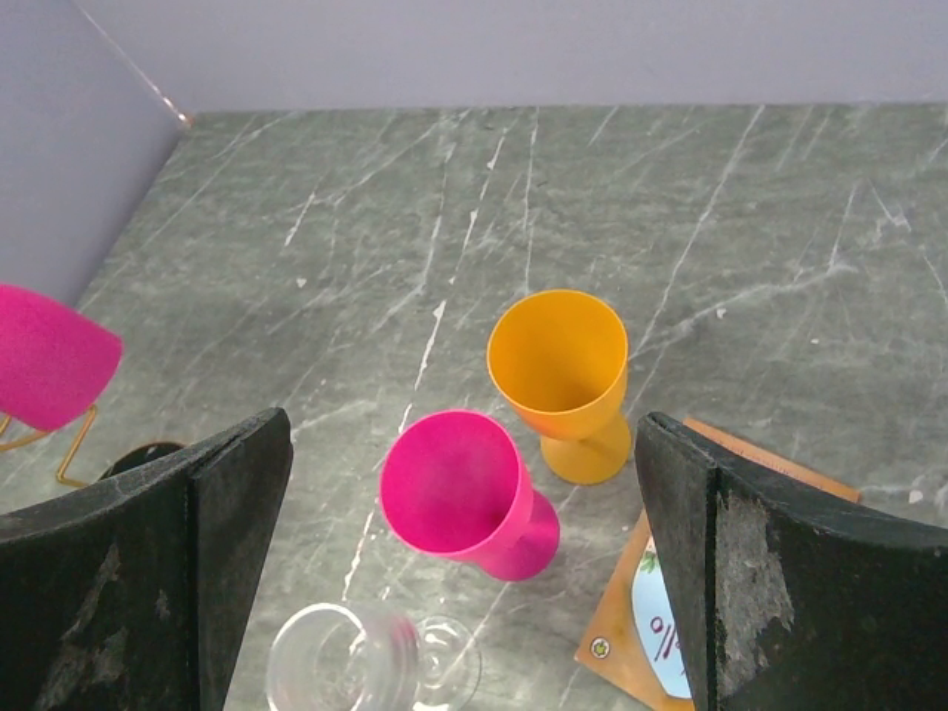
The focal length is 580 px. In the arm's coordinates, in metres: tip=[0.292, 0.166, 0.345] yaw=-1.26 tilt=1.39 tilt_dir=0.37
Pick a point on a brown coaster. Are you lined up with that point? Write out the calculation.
Brown coaster: at (611, 651)
Spot straight below the gripper: (604, 582)
Offset right in the image ~ 0.002 m
Offset up in the image ~ -0.047 m
Image right, in the arm's axes = (cos(yaw), sin(yaw)) = (cos(-1.26), sin(-1.26)) = (0.306, -0.952)
Image up, in the arm's axes = (-sin(yaw), cos(yaw)) = (0.952, 0.306)
Move = offset right * image right + offset up * image up = 0.002 * (0.306, -0.952) + (-0.047) * (0.952, 0.306) = (-0.044, -0.016) m
Target = tip + move = (0.292, 0.166) + (-0.044, -0.016) = (0.248, 0.150) m
Distance to move = sqrt((-0.044)**2 + (-0.016)**2) = 0.047 m
Lined up (within 0.02 m)? 0.047 >= 0.02, so no
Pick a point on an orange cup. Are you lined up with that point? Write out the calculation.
Orange cup: at (557, 347)
Spot straight below the gripper: (604, 582)
Offset right in the image ~ -0.008 m
Offset up in the image ~ 0.139 m
Image right, in the arm's axes = (cos(yaw), sin(yaw)) = (cos(-1.26), sin(-1.26)) = (0.306, -0.952)
Image up, in the arm's axes = (-sin(yaw), cos(yaw)) = (0.952, 0.306)
Move = offset right * image right + offset up * image up = -0.008 * (0.306, -0.952) + 0.139 * (0.952, 0.306) = (0.130, 0.050) m
Target = tip + move = (0.292, 0.166) + (0.130, 0.050) = (0.422, 0.216) m
Distance to move = sqrt(0.130**2 + 0.050**2) = 0.139 m
Lined up (within 0.02 m)? 0.139 >= 0.02, so no
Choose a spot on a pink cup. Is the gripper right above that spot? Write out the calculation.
Pink cup: at (61, 359)
Spot straight below the gripper: (604, 582)
Offset right in the image ~ -0.325 m
Offset up in the image ~ 0.121 m
Image right, in the arm's axes = (cos(yaw), sin(yaw)) = (cos(-1.26), sin(-1.26)) = (0.306, -0.952)
Image up, in the arm's axes = (-sin(yaw), cos(yaw)) = (0.952, 0.306)
Move = offset right * image right + offset up * image up = -0.325 * (0.306, -0.952) + 0.121 * (0.952, 0.306) = (0.016, 0.346) m
Target = tip + move = (0.292, 0.166) + (0.016, 0.346) = (0.308, 0.512) m
Distance to move = sqrt(0.016**2 + 0.346**2) = 0.346 m
Lined up (within 0.02 m)? 0.346 >= 0.02, so no
